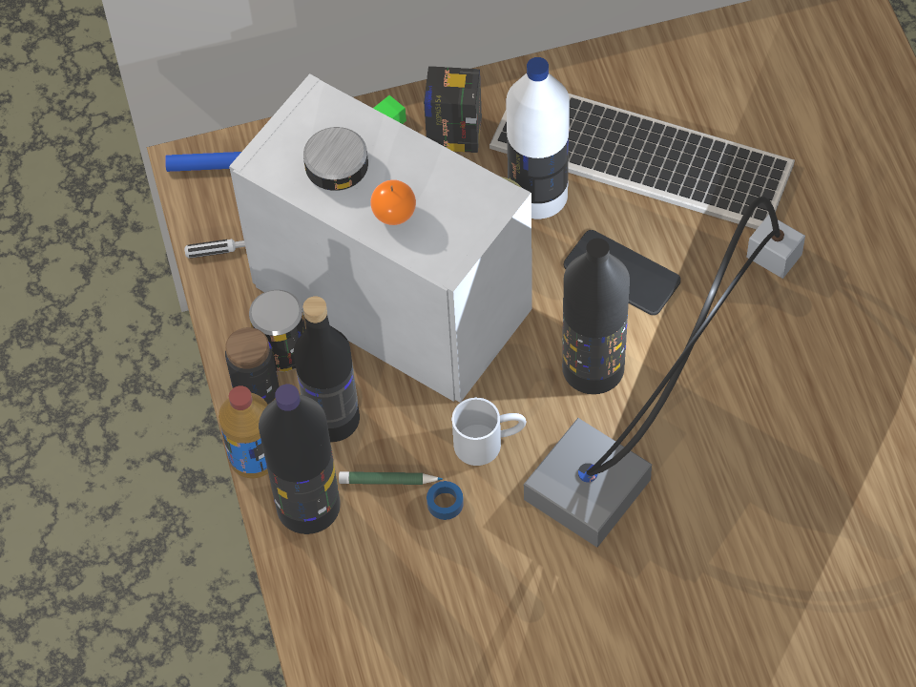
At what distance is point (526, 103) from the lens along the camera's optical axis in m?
3.22

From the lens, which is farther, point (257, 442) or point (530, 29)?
point (530, 29)

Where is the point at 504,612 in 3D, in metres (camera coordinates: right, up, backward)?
(0.062, -0.358, -3.116)

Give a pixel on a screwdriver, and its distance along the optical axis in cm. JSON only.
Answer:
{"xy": [212, 248], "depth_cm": 340.4}

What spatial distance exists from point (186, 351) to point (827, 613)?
1.62 metres

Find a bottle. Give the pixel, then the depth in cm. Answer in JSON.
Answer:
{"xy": [327, 370], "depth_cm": 309.1}

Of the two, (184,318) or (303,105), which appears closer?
(303,105)

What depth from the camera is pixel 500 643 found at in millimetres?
3093

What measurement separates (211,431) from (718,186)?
1227mm

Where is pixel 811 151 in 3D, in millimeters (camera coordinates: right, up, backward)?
(526, 286, -3479)

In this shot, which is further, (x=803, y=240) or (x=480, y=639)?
(x=803, y=240)

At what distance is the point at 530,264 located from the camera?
3247mm

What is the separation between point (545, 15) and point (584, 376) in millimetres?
905

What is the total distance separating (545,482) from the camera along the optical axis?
315.6cm

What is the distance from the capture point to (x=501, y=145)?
348.5cm

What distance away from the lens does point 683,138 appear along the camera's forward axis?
136.89 inches

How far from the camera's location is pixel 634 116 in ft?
11.48

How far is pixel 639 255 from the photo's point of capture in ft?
11.11

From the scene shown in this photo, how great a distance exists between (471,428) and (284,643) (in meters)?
0.40
